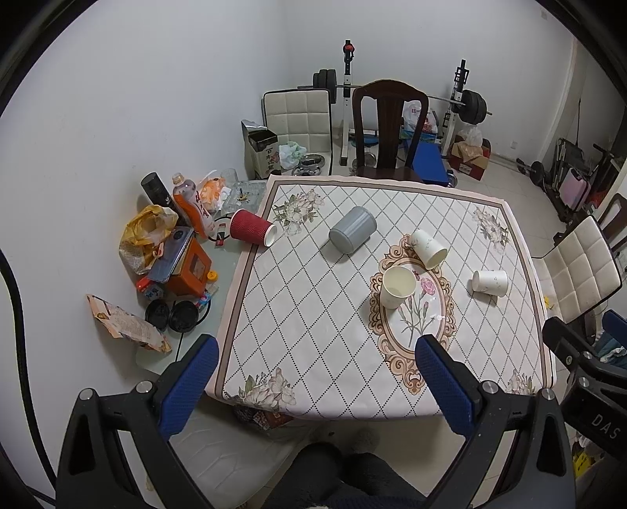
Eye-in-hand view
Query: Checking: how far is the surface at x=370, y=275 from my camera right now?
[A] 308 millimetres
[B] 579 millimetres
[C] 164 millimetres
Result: [B] 579 millimetres
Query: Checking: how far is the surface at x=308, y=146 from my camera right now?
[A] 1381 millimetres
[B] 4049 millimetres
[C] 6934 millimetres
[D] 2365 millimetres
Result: [A] 1381 millimetres
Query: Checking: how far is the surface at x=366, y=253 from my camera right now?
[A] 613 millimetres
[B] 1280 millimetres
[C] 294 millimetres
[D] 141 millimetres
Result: [A] 613 millimetres
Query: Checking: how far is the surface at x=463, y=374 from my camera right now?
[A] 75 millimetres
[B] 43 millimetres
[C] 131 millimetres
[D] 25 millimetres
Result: [A] 75 millimetres
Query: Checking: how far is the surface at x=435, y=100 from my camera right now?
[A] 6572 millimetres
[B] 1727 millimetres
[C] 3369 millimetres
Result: [B] 1727 millimetres
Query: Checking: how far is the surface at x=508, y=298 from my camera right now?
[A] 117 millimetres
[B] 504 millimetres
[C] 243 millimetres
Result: [B] 504 millimetres
